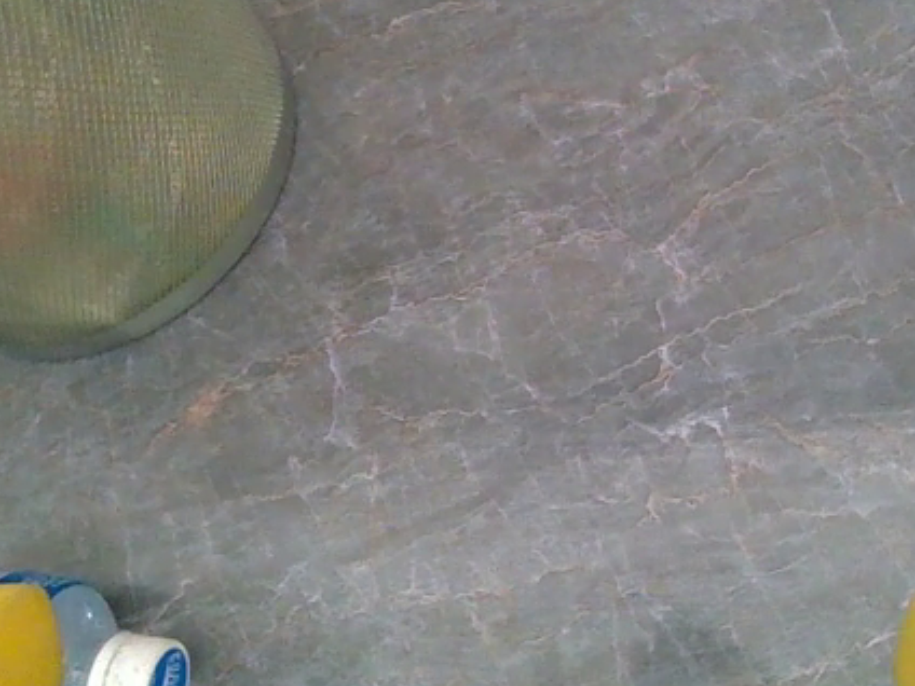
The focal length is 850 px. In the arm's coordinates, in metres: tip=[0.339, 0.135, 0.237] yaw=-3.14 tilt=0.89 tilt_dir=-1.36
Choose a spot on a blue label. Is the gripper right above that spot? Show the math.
Blue label: pixel (171, 674)
Spot straight below the gripper: (631, 659)
Offset right in the picture ≈ -0.158 m
Offset up in the picture ≈ -0.006 m
Picture right, in the arm's axes = (cos(yaw), sin(yaw)) = (cos(-3.14), sin(-3.14)) = (-1.000, -0.002)
Picture up, in the arm's axes = (-sin(yaw), cos(yaw)) = (0.002, -1.000)
Move = offset right × picture right + offset up × picture up = -0.158 × (-1.000, -0.002) + (-0.006) × (0.002, -1.000) = (0.158, 0.006) m
Target = tip + move = (0.339, 0.135) + (0.158, 0.006) = (0.497, 0.141) m
Length of the move = √(0.158² + 0.006²) = 0.158 m
Lined up (within 0.02 m)? 0.158 ≥ 0.02, so no
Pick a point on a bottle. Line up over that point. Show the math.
Bottle: pixel (124, 678)
Spot straight below the gripper: (631, 659)
Offset right in the picture ≈ -0.165 m
Offset up in the picture ≈ -0.007 m
Picture right, in the arm's axes = (cos(yaw), sin(yaw)) = (cos(-3.14), sin(-3.14)) = (-1.000, -0.002)
Picture up, in the arm's axes = (-sin(yaw), cos(yaw)) = (0.002, -1.000)
Move = offset right × picture right + offset up × picture up = -0.165 × (-1.000, -0.002) + (-0.007) × (0.002, -1.000) = (0.165, 0.007) m
Target = tip + move = (0.339, 0.135) + (0.165, 0.007) = (0.504, 0.142) m
Length of the move = √(0.165² + 0.007²) = 0.165 m
Lined up before the move (within 0.02 m)? 0.165 ≥ 0.02, so no
